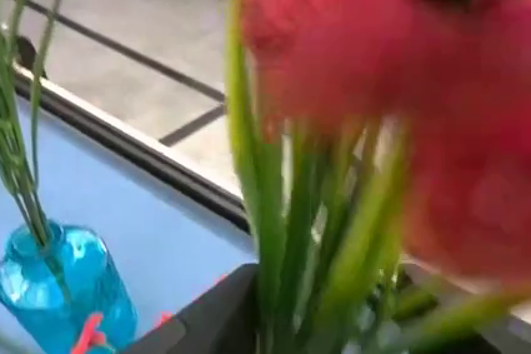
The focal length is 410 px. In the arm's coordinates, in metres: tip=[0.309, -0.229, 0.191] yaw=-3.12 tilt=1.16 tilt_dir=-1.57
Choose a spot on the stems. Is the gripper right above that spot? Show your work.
Stems: pixel (320, 305)
Going straight down, the gripper lands at: (337, 283)
Error right in the picture: about -0.006 m
Error up in the picture: about -0.016 m
Picture right, in the arm's axes = (cos(yaw), sin(yaw)) = (cos(-3.12), sin(-3.12)) = (-1.000, -0.022)
Picture up, in the arm's axes = (-sin(yaw), cos(yaw)) = (0.022, -1.000)
Move = error right * picture right + error up * picture up = -0.006 * (-1.000, -0.022) + (-0.016) * (0.022, -1.000) = (0.006, 0.016) m
Target = tip + move = (0.309, -0.229) + (0.006, 0.016) = (0.315, -0.213) m
Distance to move = sqrt(0.006^2 + 0.016^2) = 0.017 m
Lined up (within 0.02 m)? 0.017 < 0.02, so yes
